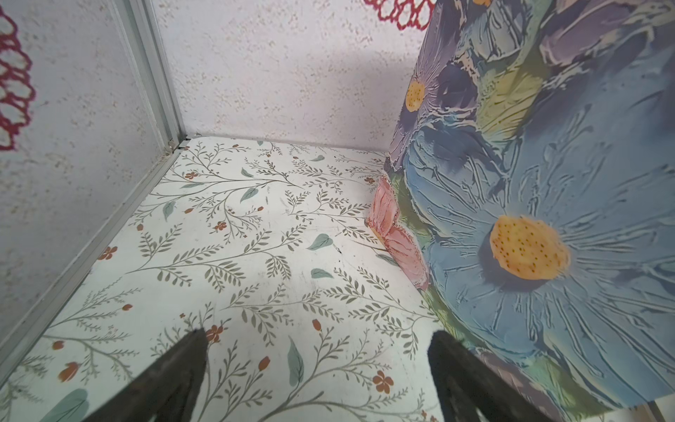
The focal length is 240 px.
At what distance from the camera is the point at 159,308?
0.661 feet

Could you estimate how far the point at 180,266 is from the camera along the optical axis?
0.23m

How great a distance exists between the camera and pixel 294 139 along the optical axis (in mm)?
452

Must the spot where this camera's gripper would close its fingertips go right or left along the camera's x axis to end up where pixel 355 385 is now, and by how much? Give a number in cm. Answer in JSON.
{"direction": "right", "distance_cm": 2.5}

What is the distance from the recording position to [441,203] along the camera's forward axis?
0.17m

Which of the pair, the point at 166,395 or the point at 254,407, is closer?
the point at 166,395

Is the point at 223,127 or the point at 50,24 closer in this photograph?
the point at 50,24

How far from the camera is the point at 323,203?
1.016ft

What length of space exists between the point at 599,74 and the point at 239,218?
28.2 centimetres

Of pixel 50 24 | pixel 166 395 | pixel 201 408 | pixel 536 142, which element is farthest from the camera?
pixel 50 24

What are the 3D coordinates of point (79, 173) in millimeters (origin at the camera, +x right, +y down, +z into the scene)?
(-283, -39, 276)

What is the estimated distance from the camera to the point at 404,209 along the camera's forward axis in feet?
0.72

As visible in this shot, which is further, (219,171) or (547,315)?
(219,171)

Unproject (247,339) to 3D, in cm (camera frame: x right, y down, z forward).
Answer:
(-5.9, 9.8, 19.0)

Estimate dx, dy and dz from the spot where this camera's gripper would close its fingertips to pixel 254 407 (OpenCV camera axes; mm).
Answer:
(-46, 76, 66)

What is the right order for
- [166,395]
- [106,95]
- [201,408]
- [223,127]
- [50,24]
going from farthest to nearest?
[223,127] > [106,95] > [50,24] > [201,408] > [166,395]

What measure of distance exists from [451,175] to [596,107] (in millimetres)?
73

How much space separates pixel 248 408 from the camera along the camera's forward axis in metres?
0.16

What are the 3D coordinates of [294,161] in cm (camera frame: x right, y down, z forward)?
(-4.4, -6.9, 37.2)

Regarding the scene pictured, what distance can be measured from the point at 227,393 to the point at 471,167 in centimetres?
21.6

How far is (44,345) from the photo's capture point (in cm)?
17.7

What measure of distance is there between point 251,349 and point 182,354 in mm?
117

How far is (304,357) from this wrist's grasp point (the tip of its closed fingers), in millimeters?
107

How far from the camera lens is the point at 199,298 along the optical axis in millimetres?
210

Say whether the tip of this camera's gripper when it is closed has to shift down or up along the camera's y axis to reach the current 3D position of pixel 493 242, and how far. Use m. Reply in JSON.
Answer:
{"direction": "up", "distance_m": 0.031}

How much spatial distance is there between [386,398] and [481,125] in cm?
18.3

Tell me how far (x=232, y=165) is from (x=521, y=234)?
1.104ft
